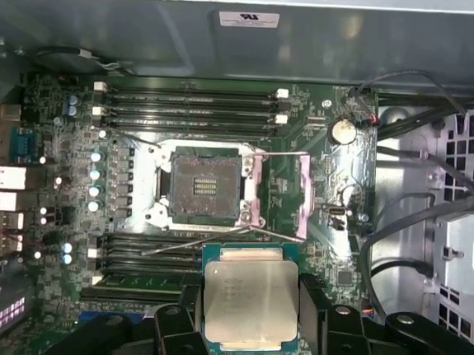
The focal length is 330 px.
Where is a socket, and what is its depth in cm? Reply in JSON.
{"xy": [205, 189], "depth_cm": 27.6}
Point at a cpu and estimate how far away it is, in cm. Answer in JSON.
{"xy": [251, 296], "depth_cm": 14.4}
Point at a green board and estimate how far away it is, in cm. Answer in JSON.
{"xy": [315, 123], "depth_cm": 28.0}
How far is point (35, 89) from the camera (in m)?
0.283
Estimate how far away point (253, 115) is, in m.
0.278
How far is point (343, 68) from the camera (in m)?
0.242
